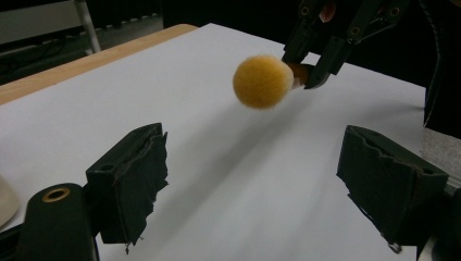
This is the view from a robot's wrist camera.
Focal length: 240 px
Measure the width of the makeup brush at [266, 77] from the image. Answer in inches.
1.1
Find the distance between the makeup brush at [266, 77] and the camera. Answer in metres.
0.108
